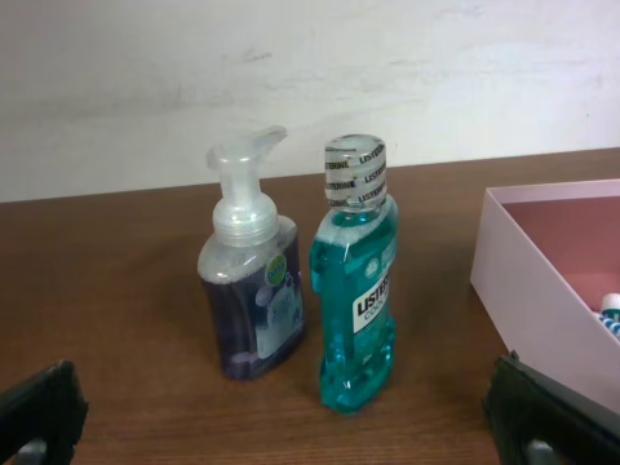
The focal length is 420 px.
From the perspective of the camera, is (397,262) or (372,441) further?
(397,262)

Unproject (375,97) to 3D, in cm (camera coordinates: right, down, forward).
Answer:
(8.8, -18.5, 57.8)

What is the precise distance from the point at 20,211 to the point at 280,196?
38.3cm

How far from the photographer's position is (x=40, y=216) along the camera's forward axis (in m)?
0.567

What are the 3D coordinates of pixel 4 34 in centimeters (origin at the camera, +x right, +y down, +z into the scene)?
(-39.0, -25.3, 51.0)

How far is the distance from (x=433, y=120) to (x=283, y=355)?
0.423m

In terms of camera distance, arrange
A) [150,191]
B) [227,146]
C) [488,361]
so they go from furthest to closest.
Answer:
[150,191]
[488,361]
[227,146]

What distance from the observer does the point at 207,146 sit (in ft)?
1.965

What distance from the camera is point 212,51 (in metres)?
0.536

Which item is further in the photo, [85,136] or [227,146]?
[85,136]

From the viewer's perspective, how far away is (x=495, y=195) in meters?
0.341

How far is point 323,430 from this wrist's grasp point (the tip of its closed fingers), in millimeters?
196

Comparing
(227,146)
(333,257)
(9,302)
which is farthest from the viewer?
(9,302)

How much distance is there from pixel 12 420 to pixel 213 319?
218 mm

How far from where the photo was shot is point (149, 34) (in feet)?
1.711

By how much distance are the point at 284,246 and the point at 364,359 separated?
0.088 m

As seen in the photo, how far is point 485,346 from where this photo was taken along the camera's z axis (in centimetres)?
32.0

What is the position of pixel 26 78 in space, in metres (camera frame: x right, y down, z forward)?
(-0.380, -0.207, 0.537)

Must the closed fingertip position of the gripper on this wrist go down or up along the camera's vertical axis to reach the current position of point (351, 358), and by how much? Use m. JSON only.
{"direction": "down", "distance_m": 0.041}

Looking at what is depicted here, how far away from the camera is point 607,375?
0.203m

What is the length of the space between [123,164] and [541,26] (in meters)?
0.596

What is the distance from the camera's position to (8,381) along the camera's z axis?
313 mm

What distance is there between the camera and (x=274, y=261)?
273 mm

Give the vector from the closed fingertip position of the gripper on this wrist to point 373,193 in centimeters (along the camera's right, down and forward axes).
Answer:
(3.9, -5.4, 12.3)

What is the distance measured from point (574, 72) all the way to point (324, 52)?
1.103 ft

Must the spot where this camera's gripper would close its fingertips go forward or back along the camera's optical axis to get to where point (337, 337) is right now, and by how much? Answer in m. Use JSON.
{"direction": "forward", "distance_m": 0.146}

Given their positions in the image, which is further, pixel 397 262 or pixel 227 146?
pixel 397 262
